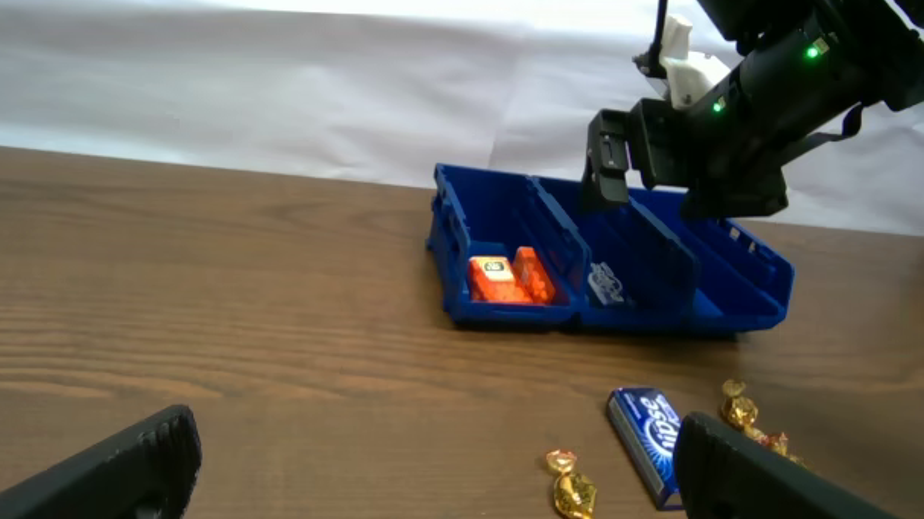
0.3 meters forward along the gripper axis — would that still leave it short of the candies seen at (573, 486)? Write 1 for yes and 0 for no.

0

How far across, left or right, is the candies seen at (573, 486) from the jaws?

Right 0.075 meters.

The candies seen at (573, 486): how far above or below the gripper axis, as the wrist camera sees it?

Down 0.166 meters.

